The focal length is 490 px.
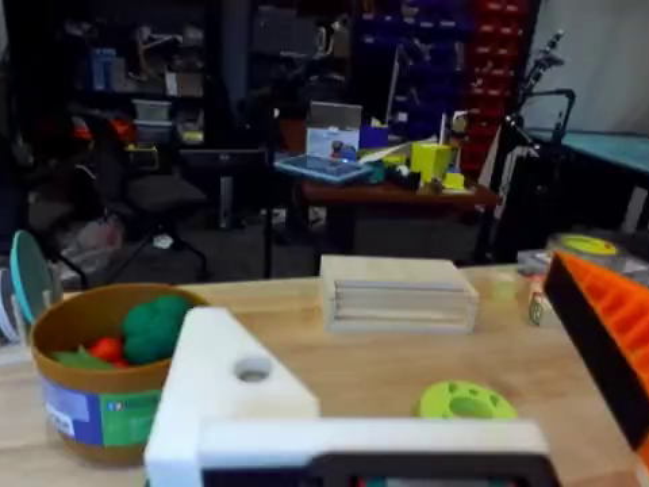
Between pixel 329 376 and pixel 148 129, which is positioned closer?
pixel 329 376

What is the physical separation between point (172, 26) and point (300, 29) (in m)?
0.905

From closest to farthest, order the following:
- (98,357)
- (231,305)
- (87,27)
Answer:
(98,357) < (231,305) < (87,27)

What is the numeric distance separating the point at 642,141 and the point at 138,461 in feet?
9.899

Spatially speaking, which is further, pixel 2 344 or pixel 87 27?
pixel 87 27

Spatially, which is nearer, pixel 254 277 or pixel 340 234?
pixel 340 234

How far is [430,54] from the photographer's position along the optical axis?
11.941ft

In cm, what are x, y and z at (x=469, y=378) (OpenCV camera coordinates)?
(15.5, 14.3, 52.5)

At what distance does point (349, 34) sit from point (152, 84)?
1.470m

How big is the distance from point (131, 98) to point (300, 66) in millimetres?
1245

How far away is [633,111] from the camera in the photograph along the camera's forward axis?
10.819 feet

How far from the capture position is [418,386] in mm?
505

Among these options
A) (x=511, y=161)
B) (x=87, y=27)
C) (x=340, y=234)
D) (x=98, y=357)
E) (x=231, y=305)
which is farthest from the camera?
(x=87, y=27)

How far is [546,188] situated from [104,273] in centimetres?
220.3

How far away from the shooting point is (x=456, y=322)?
61.4 centimetres

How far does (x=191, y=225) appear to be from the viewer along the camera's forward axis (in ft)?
11.174

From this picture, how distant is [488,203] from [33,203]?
6.213 feet

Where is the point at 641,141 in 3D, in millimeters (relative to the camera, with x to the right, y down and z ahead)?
(1693, -544, 2651)

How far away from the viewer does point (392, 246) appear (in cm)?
318.5

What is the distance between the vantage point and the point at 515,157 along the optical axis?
247.1 centimetres

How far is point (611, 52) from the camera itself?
3.155m

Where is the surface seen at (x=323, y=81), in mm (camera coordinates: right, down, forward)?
(-5, -1190, 3642)

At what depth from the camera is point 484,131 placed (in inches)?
153.97
